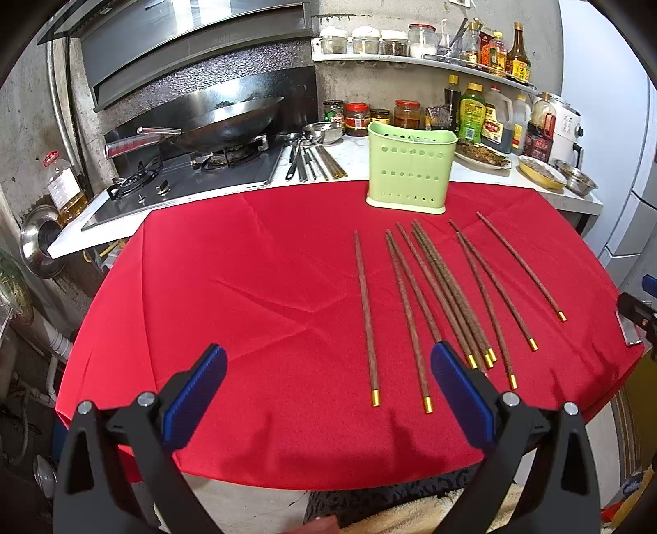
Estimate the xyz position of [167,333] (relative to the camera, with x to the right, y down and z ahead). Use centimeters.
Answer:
(-20.3, 7.2, 27.0)

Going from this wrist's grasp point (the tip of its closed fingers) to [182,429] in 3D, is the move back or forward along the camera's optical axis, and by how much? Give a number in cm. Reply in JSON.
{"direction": "back", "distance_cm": 6.8}

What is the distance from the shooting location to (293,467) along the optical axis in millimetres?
170

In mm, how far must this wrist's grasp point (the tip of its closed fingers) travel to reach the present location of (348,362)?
121

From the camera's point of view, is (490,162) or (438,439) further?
(490,162)

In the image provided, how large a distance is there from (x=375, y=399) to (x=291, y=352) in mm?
97

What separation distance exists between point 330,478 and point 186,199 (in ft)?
1.989

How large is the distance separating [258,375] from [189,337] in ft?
0.345

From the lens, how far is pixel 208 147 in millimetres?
535

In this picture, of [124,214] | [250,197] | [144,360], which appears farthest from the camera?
[124,214]

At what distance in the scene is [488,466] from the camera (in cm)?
4.2

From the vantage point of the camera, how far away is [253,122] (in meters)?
0.517

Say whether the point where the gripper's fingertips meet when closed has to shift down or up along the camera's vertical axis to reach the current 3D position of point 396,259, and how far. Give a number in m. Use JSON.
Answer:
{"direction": "up", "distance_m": 0.058}

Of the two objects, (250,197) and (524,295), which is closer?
(524,295)

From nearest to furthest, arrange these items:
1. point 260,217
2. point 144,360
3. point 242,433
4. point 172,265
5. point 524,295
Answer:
point 242,433 → point 144,360 → point 524,295 → point 172,265 → point 260,217

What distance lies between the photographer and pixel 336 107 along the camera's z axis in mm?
690

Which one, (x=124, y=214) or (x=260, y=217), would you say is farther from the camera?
(x=124, y=214)

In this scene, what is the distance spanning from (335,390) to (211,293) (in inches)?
8.05

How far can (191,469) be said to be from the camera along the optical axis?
16.0cm

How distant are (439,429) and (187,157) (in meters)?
1.022

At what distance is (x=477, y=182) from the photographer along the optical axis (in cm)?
48.8

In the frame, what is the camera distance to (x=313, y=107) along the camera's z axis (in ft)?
2.383

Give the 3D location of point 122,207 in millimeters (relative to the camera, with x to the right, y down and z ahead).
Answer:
(-618, -208, 556)

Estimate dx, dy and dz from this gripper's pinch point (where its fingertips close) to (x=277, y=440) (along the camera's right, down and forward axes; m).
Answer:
(-0.044, 0.110, 0.058)

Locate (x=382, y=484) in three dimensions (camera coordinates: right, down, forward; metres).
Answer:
(0.045, 0.173, 0.154)

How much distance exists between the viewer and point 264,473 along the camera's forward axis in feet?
0.542

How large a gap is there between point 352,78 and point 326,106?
0.474 feet
